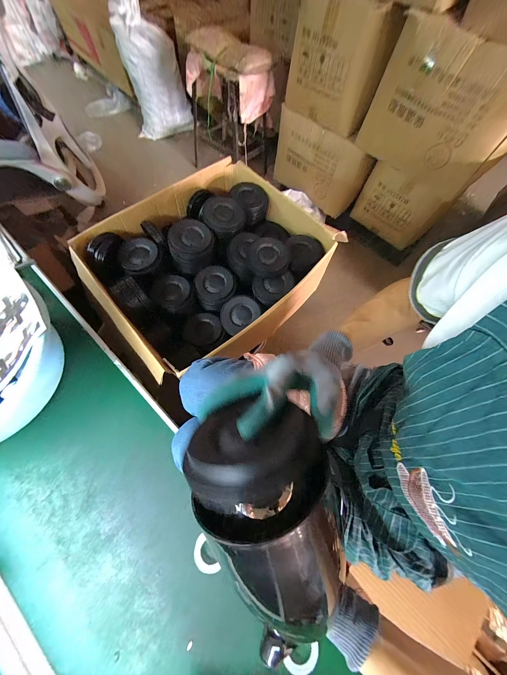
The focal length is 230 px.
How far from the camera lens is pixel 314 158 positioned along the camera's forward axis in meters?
1.424

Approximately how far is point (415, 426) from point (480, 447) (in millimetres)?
76

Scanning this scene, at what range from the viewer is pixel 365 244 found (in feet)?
5.258

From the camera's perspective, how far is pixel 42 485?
418mm

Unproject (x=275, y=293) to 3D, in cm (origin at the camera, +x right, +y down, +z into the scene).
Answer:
(6.5, -12.7, 65.6)

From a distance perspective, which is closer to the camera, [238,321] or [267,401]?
[267,401]

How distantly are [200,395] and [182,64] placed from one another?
2824mm

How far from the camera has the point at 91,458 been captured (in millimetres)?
440

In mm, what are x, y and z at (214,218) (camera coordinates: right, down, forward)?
(-118, -358, 681)

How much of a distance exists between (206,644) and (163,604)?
0.088 metres

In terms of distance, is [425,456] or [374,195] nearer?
[425,456]

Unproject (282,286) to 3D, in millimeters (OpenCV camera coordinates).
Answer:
(84, -148, 667)

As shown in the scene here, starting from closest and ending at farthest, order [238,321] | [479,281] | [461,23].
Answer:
[479,281], [238,321], [461,23]

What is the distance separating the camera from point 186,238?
0.633 metres

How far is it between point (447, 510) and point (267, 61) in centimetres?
209.1

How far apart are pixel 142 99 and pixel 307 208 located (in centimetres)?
173.4

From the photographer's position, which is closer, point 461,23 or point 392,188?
point 461,23

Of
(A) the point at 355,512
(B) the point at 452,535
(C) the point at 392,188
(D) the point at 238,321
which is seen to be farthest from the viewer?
(C) the point at 392,188

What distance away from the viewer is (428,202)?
1.225m

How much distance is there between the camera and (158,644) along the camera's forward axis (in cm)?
35.0

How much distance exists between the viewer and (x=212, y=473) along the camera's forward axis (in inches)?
6.54

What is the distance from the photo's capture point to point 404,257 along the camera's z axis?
1639 mm

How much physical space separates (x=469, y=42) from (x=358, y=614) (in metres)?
1.598
